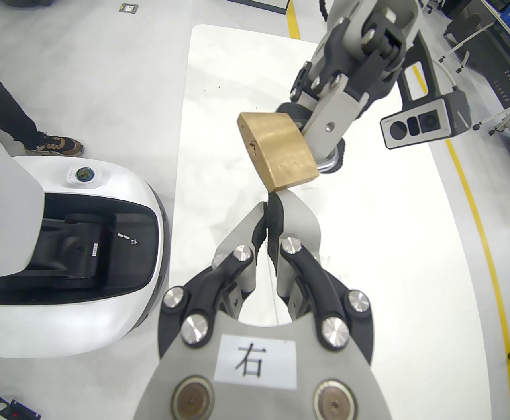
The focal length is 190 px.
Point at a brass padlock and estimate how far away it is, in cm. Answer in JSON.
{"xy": [279, 152], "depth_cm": 10.7}
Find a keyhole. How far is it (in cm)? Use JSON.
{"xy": [253, 147], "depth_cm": 11.1}
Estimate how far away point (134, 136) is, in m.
1.047
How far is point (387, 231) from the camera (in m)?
0.352
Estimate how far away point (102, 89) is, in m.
1.092
